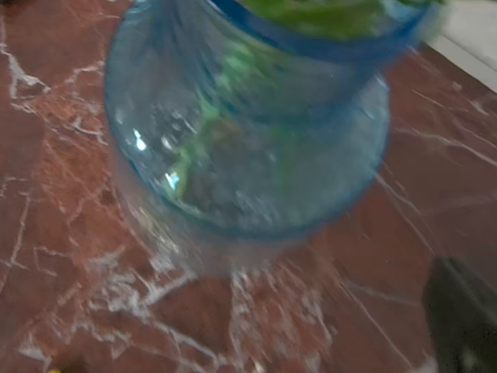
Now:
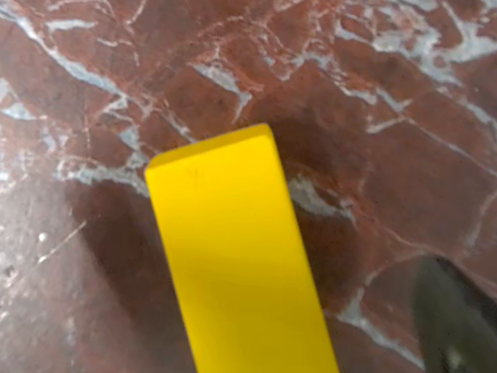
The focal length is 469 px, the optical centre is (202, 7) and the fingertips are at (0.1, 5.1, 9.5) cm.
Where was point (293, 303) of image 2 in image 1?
out of view
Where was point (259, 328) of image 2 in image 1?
out of view
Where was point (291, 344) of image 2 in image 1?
out of view
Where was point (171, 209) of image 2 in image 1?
out of view
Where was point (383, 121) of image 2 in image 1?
[119, 349]
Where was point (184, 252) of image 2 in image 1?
out of view
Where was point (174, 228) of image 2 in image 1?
out of view
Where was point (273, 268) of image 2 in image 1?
out of view
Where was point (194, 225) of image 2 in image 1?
out of view
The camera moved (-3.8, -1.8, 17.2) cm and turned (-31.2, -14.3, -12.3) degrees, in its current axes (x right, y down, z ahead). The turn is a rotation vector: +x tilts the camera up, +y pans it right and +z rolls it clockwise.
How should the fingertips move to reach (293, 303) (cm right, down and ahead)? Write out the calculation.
Same point in image 1: out of view, so can't triangulate
Depth by eye: about 10.4 cm
Right of the camera: about 2.0 cm
Down from the camera: about 6.1 cm
Offset = (right, down, depth) - fingertips = (2.0, 6.1, 10.4) - (0.1, 5.1, 9.5) = (1.9, 1.0, 0.9) cm
Is that point where the fingertips would close? maybe
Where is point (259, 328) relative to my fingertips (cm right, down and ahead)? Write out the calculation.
Same point in image 1: out of view, so can't triangulate
Depth by eye: about 10.4 cm
Right of the camera: about 1.3 cm
Down from the camera: about 6.6 cm
Offset = (right, down, depth) - fingertips = (1.3, 6.6, 10.4) - (0.1, 5.1, 9.5) = (1.2, 1.5, 0.9) cm
Is that point where the fingertips would close? no
